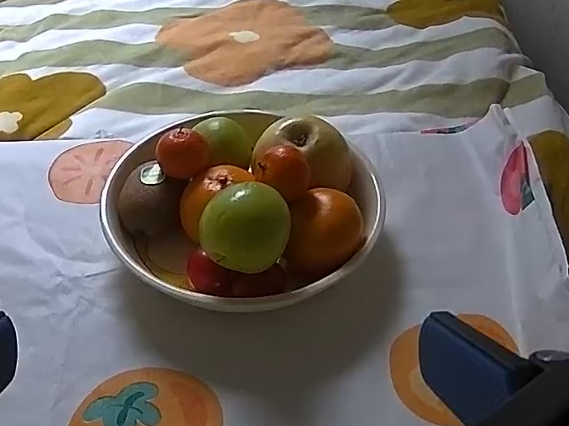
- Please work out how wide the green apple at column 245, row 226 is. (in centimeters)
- 5.4 centimeters
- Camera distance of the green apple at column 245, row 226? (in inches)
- 14.4 inches
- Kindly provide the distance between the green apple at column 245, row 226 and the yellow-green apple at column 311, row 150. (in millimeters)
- 92 millimeters
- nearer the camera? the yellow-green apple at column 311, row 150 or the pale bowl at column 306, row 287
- The pale bowl
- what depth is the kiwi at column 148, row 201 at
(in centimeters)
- 43.2 centimeters
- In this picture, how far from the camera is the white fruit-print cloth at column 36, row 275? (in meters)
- 0.434 meters
